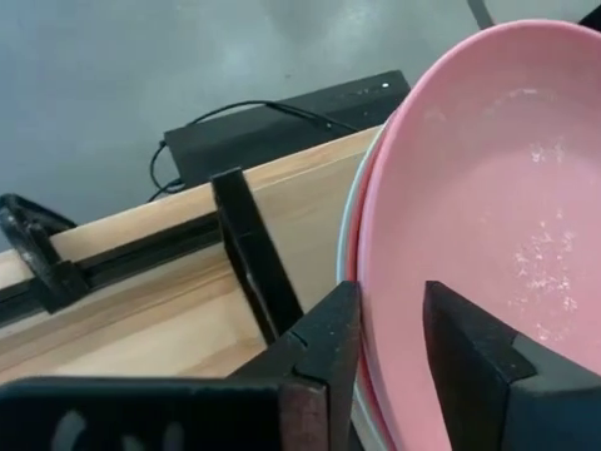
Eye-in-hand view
The Euclidean distance from the gripper fingertips to the black clamp located at [29, 223] is 0.259 m.
